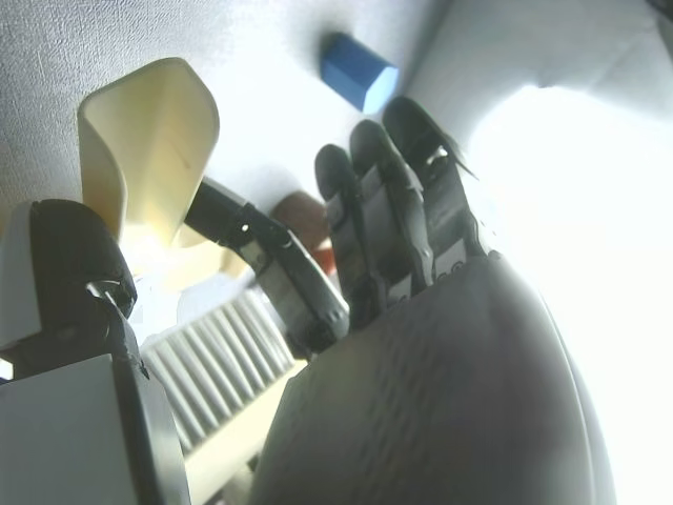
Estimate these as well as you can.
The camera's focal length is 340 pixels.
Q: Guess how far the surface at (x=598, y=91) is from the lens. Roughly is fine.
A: About 24 cm from the camera.
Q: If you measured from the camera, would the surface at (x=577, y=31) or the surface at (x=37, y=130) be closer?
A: It's the surface at (x=37, y=130).
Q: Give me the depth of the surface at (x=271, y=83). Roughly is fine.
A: Depth: 18 cm.
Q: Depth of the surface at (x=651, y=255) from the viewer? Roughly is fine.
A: I'd estimate 30 cm.
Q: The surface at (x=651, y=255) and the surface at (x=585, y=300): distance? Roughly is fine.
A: Estimated: 9 cm.
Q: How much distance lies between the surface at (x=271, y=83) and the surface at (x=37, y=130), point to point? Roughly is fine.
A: Around 11 cm.
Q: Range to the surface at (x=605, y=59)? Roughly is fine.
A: 23 cm.
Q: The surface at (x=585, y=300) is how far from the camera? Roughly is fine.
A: Roughly 38 cm from the viewpoint.
